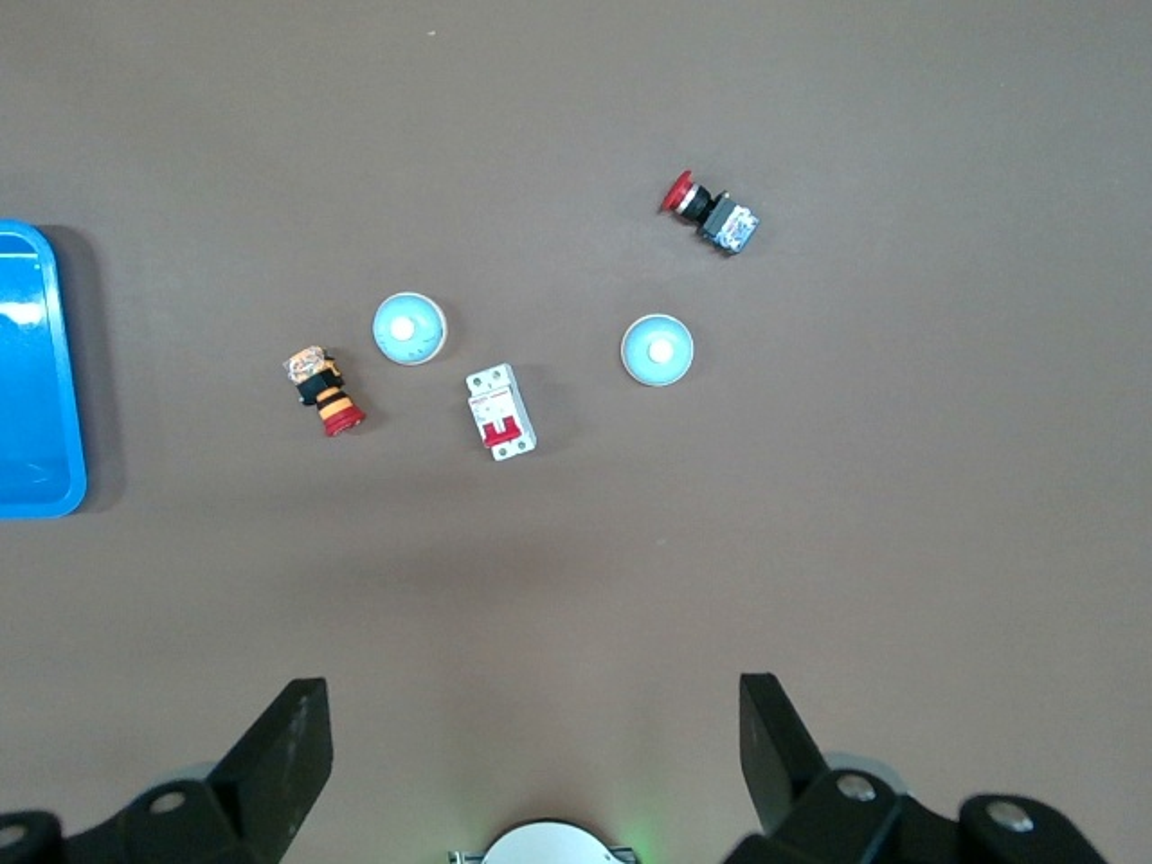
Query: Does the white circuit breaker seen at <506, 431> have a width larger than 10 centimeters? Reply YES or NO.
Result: NO.
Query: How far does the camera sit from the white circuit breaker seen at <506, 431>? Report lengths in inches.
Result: 22.7 inches.
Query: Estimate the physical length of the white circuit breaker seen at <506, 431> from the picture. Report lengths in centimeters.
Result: 7.6 centimeters.
